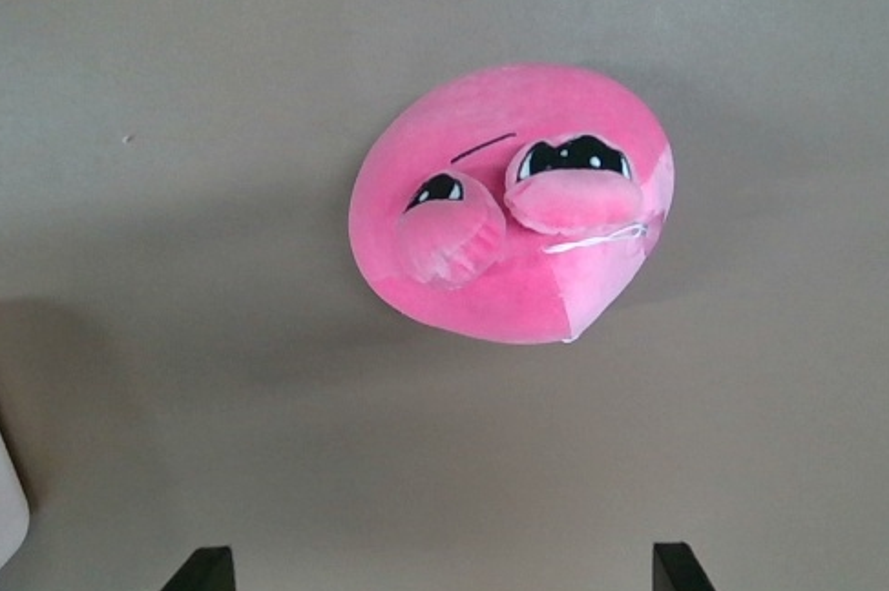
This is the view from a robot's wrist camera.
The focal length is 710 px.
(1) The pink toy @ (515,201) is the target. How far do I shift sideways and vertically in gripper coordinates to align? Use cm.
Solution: 2.2 cm right; 8.4 cm up
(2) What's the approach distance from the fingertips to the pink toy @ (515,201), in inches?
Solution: 5.6 in
